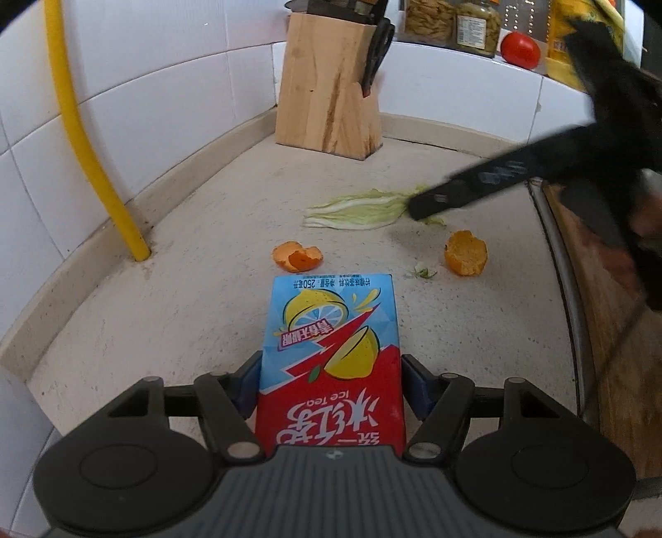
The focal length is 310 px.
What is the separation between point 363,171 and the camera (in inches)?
15.35

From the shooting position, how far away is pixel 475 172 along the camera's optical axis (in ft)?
0.561

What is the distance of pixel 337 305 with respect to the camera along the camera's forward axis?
15.8 cm

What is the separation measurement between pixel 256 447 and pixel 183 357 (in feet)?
0.558

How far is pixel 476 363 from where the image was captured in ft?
0.661

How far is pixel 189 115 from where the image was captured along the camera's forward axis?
0.324m

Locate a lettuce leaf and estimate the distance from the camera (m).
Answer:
[360,209], 0.318 m

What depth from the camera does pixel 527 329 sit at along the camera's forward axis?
0.219m

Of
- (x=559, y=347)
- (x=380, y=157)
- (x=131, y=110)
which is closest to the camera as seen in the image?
(x=559, y=347)

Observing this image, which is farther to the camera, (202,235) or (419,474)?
(202,235)

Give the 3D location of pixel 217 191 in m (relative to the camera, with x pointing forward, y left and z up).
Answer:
(0.360, 0.149, 0.120)

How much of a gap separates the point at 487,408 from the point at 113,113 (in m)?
0.375

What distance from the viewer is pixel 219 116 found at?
1.243 ft

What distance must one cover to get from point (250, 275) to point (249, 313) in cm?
4.2

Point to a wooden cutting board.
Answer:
(620, 331)

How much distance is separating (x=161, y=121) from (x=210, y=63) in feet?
0.390

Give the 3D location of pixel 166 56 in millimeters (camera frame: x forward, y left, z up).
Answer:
(246, 198, 270)

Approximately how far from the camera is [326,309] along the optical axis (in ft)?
0.516

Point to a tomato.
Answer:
[521, 49]

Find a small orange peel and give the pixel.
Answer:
(297,257)

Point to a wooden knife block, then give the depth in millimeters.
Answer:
(329, 87), 349 millimeters

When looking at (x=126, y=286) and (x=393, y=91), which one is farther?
(x=393, y=91)

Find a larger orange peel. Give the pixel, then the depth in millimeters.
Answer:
(465, 252), 255 millimeters
